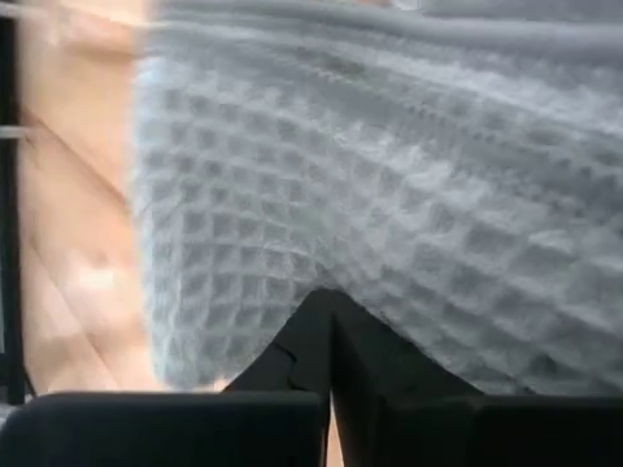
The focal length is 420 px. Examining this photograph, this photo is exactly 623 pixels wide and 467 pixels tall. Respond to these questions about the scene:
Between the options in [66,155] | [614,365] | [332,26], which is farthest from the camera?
[66,155]

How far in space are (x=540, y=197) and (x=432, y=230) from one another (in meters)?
0.022

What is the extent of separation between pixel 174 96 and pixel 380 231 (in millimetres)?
67

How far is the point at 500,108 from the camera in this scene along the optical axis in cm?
8.7

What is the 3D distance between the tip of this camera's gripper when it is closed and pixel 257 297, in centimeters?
2.4

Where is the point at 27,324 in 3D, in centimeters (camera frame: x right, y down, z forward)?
(-34.1, 11.0, 48.9)

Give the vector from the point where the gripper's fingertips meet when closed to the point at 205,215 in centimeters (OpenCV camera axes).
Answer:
(-3.6, -2.4, 0.7)

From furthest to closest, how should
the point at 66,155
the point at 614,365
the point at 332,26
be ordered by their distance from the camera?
the point at 66,155 > the point at 332,26 > the point at 614,365

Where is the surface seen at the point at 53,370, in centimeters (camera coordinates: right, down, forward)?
(-27.1, 14.4, 42.8)

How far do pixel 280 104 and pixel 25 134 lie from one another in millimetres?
399

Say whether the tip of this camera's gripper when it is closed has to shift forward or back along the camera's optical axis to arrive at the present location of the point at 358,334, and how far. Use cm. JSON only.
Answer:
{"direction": "back", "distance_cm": 2.8}

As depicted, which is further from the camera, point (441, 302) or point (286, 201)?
point (286, 201)

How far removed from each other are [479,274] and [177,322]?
3.17 inches

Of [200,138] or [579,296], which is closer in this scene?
[579,296]

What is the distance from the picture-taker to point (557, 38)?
3.18 inches

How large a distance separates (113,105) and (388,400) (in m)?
0.246

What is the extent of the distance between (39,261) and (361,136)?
16.63 inches

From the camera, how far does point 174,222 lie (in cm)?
11.7

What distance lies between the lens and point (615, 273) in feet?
0.257

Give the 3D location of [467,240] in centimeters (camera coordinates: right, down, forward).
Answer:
(3.3, 0.2, 9.0)

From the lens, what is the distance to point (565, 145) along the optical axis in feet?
0.265

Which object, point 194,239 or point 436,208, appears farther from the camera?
point 194,239

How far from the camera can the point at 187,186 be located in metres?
0.116

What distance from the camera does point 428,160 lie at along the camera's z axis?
9.6cm

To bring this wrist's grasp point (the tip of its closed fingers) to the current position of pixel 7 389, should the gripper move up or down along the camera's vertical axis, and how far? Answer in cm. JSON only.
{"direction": "down", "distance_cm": 17.7}

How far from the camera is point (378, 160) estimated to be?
0.102 m

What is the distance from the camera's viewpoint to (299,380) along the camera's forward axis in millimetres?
62
